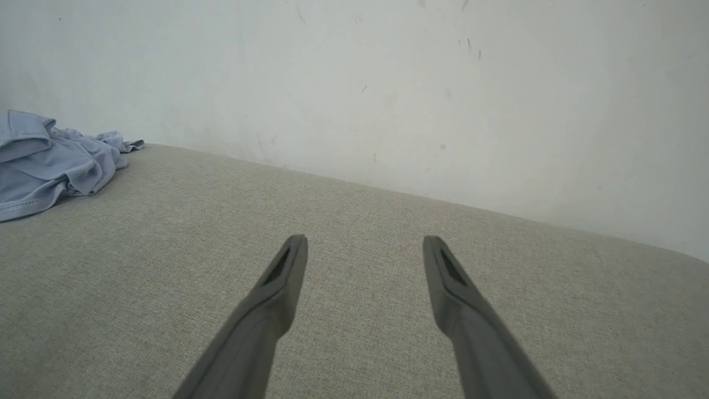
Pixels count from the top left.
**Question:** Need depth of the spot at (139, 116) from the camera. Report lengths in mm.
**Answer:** Measured from the camera, the spot at (139, 116) is 776 mm away.

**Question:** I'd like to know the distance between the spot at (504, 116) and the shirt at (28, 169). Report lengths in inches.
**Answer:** Going straight from the spot at (504, 116) to the shirt at (28, 169) covers 26.9 in.

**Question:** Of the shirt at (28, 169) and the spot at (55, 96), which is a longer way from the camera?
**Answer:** Seen from the camera, of the shirt at (28, 169) and the spot at (55, 96) the further one is the spot at (55, 96).

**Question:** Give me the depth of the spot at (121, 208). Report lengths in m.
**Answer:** In camera coordinates, the spot at (121, 208) has a depth of 0.384 m.

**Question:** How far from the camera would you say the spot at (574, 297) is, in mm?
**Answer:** In camera coordinates, the spot at (574, 297) has a depth of 293 mm.

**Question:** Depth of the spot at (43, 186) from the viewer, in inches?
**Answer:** Along the camera's viewing axis, the spot at (43, 186) is 15.2 in out.

